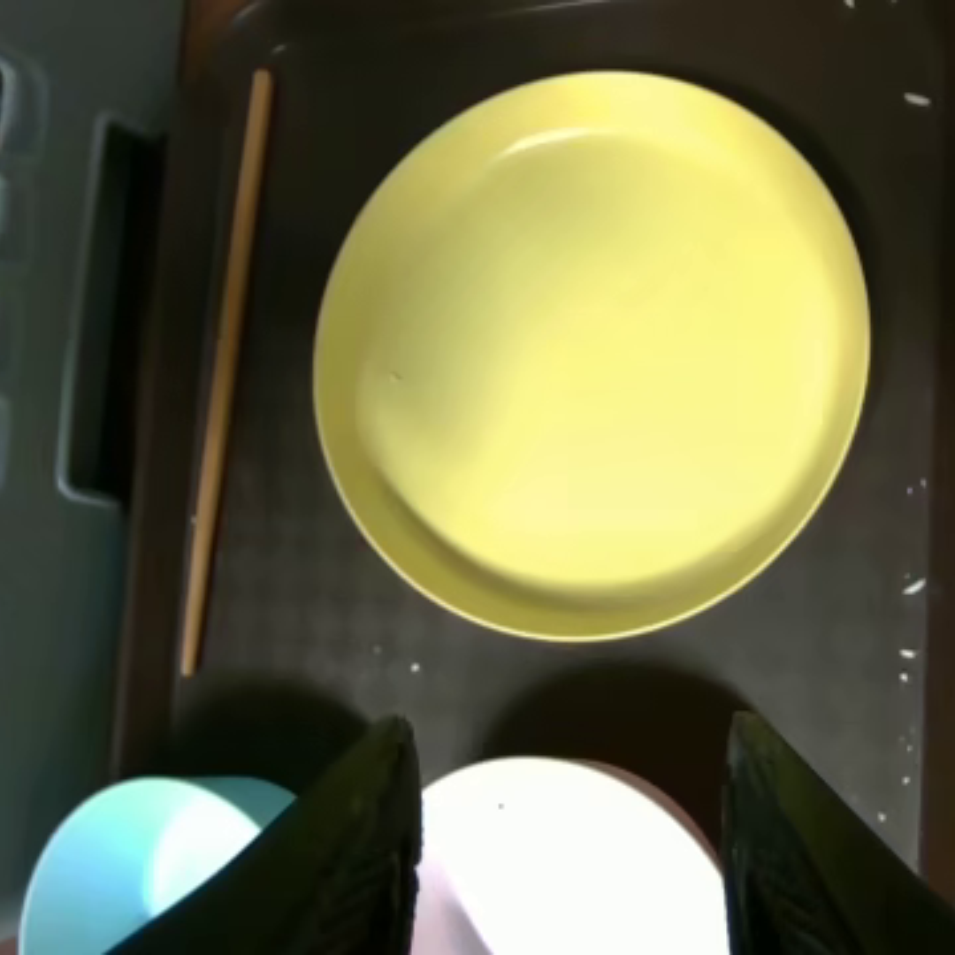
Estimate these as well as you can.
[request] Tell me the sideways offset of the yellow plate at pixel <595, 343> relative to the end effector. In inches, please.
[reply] Right: 0.4 inches
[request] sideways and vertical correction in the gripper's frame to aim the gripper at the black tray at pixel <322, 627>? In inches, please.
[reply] Left: 3.5 inches, down: 4.4 inches
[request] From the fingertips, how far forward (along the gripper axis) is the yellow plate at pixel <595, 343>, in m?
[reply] 0.213 meters
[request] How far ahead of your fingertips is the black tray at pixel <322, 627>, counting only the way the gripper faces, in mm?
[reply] 192 millimeters
